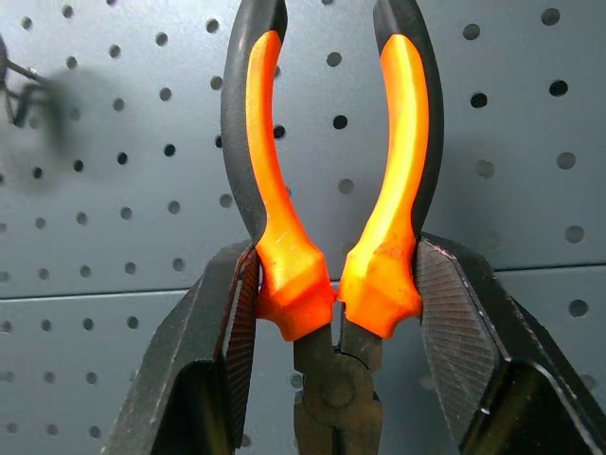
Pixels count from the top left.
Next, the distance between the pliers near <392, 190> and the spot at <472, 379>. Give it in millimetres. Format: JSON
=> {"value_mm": 42}
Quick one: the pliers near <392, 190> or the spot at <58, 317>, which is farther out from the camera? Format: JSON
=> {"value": "spot at <58, 317>"}
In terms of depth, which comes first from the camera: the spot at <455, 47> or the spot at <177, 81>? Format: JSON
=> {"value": "spot at <455, 47>"}
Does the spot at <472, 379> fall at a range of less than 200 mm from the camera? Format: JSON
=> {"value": true}
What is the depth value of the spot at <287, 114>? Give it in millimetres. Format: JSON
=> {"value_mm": 175}
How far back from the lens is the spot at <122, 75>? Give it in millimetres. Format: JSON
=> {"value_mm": 196}
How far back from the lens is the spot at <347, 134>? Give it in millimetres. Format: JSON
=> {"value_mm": 168}
